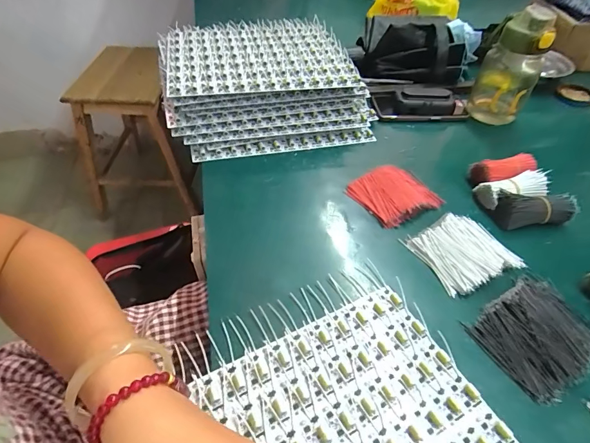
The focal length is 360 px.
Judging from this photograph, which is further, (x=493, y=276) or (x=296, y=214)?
(x=296, y=214)

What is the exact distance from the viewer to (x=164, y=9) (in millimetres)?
1136

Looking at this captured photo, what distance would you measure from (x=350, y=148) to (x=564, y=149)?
33.6cm

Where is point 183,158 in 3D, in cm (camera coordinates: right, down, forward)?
(-37.0, -21.0, 119.3)

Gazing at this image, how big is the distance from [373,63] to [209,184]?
41.8 cm

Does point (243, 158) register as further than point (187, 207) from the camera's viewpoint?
No

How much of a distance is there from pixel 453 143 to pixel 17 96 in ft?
5.488

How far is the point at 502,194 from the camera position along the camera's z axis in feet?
1.530

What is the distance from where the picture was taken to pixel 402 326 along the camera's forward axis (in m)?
0.367

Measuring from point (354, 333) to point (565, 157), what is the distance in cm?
46.1

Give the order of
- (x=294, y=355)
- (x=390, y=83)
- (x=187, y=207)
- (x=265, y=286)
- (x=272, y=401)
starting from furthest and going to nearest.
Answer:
(x=187, y=207) → (x=390, y=83) → (x=265, y=286) → (x=294, y=355) → (x=272, y=401)

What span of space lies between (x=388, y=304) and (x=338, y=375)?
9.6 centimetres

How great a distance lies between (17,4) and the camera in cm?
125.0

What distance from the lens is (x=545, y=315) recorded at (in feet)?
1.203

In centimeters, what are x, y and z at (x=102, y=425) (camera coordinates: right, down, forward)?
(-9.7, 10.3, 18.2)

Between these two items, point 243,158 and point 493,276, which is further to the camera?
point 243,158

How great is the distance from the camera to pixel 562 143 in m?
0.576

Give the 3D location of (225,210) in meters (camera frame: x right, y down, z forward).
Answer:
(-0.092, -0.014, 0.476)

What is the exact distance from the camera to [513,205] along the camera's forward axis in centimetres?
44.8

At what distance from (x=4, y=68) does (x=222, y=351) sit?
164.5cm

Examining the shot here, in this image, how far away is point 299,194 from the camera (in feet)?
1.636

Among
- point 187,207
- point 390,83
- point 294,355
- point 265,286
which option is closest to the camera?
point 294,355

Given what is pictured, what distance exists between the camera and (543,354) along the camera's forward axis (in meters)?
0.343
